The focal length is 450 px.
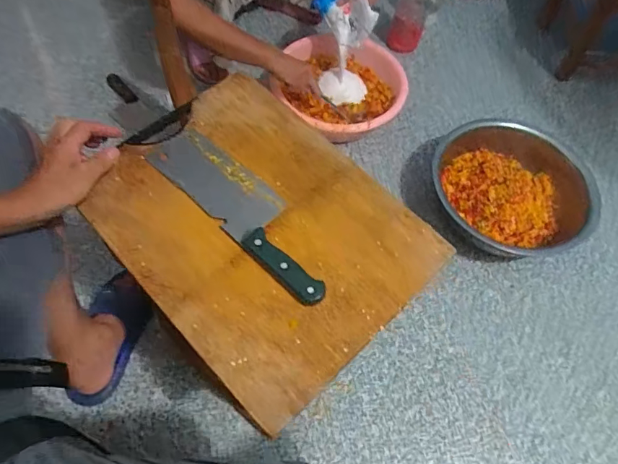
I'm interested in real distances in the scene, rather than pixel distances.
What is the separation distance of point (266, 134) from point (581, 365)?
2.464ft

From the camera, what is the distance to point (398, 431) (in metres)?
0.784

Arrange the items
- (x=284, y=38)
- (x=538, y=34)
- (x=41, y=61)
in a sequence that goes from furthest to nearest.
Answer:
1. (x=538, y=34)
2. (x=284, y=38)
3. (x=41, y=61)

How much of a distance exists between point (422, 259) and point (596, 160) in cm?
91.7

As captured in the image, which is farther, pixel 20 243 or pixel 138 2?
pixel 138 2

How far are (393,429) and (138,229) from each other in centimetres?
56.1

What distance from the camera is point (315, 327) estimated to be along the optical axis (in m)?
0.478

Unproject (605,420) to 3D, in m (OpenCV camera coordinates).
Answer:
(0.540, 0.343, 0.817)

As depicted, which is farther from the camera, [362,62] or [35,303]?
[362,62]

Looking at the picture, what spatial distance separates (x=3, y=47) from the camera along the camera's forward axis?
1.039 meters

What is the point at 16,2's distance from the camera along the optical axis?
1023 millimetres

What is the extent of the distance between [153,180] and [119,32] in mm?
706

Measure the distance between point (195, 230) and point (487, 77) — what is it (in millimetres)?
1202

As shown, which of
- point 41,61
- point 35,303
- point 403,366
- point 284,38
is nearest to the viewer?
point 35,303

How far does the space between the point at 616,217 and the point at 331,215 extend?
33.81 inches

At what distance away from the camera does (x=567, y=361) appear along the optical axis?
867mm

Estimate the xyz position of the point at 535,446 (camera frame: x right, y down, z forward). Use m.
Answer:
(0.399, 0.377, 0.789)

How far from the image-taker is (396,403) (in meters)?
0.806

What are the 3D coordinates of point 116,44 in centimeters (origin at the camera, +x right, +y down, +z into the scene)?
(-45.6, -44.4, 106.2)

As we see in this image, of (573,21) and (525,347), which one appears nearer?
(525,347)

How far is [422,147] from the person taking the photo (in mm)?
1101

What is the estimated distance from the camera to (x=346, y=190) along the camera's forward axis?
1.812 feet

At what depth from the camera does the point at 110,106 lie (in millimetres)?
1029
